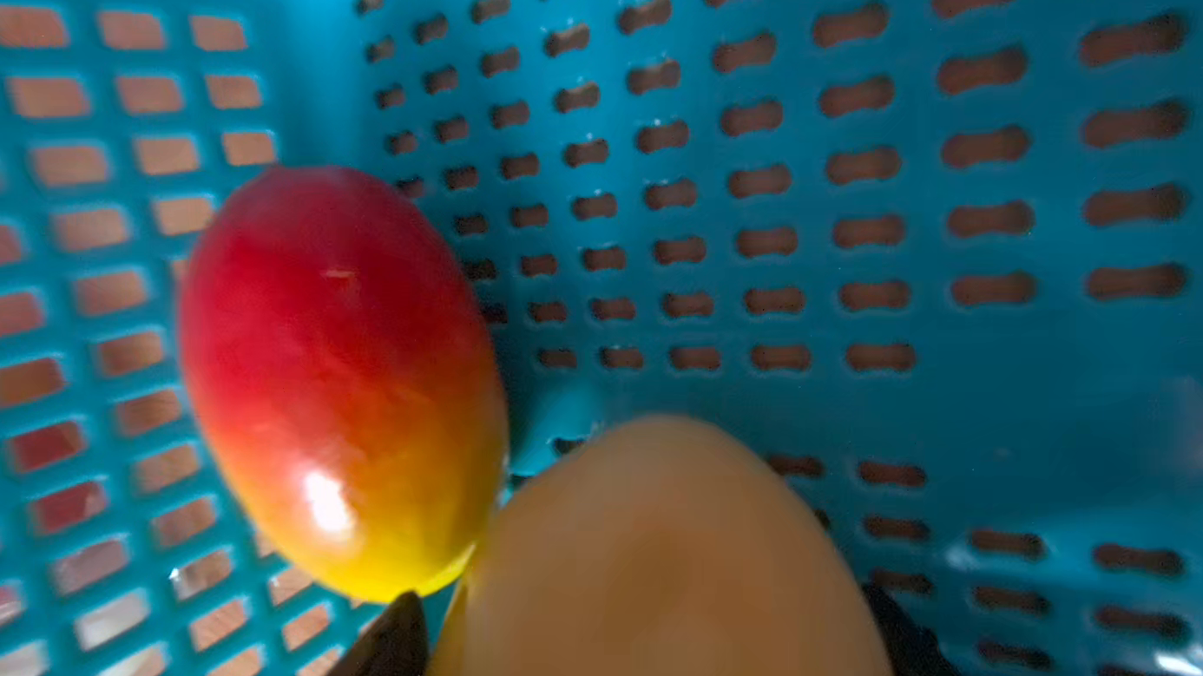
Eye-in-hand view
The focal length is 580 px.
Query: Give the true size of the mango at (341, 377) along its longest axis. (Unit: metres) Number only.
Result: 0.072
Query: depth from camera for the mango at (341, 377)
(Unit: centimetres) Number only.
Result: 8.8
